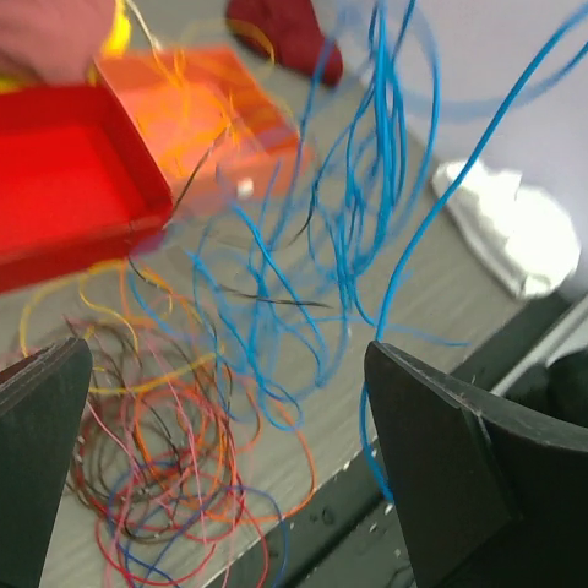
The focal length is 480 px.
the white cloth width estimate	179 millimetres
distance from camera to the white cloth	608 millimetres
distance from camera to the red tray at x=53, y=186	483 millimetres
